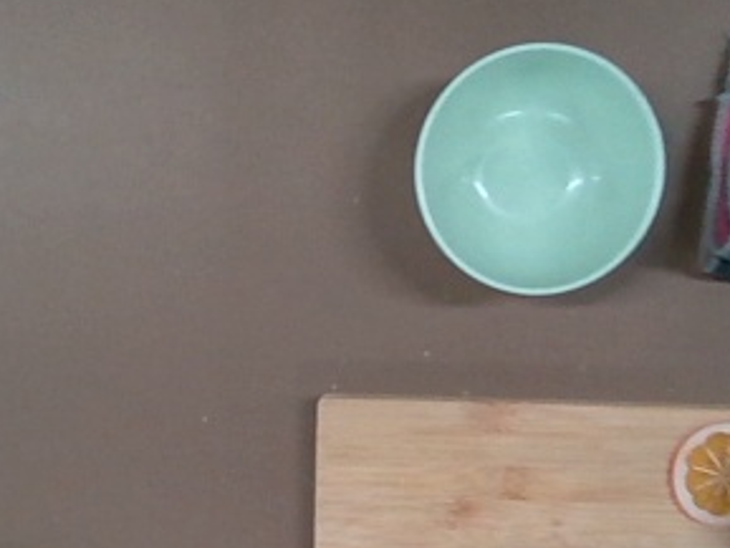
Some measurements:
### What's the depth to the surface at (74, 172), in mm?
548 millimetres or so.

### Under 1000 millimetres from the camera, the surface at (377, 188)? Return a boolean.
true

### What's the range from the camera to the surface at (74, 64), in mm?
Maybe 546 millimetres.

### Under 1000 millimetres from the camera, the surface at (319, 127)? Return a boolean.
true

### What is the Euclidean distance between the surface at (377, 188) and the surface at (380, 410), in mm?
They're about 122 millimetres apart.

